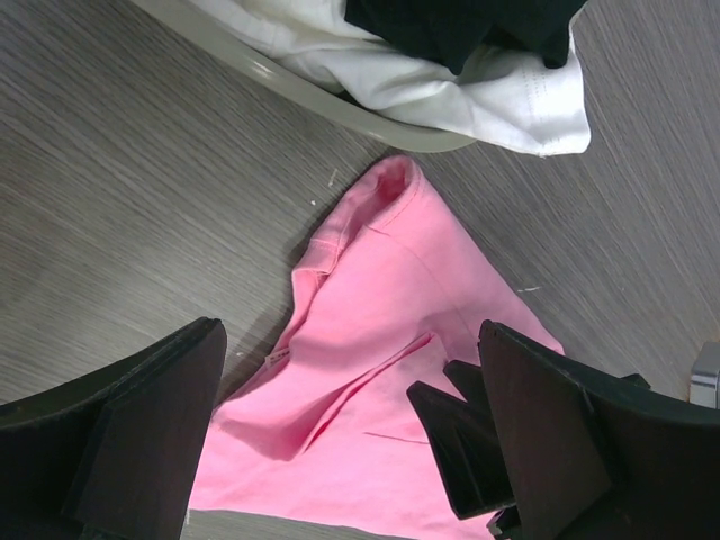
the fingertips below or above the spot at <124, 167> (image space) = below
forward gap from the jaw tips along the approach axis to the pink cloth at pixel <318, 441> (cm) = 2.2
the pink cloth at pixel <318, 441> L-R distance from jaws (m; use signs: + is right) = -0.025
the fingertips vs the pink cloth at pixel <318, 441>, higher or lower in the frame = higher
